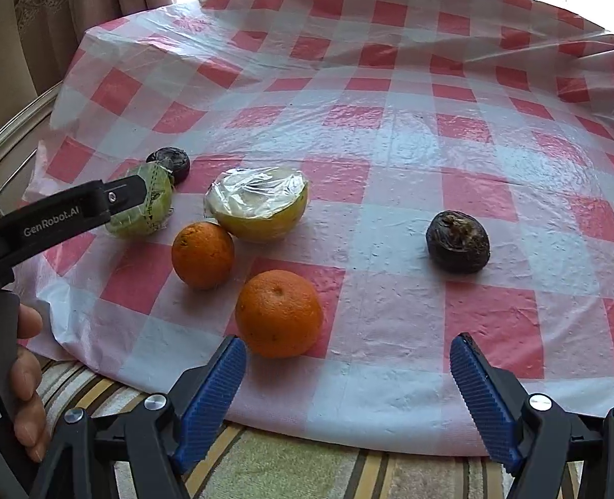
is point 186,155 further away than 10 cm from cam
yes
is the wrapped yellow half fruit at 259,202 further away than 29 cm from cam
no
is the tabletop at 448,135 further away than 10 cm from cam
yes
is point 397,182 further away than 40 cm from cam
no
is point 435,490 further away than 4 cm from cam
yes
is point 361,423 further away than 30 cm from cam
no
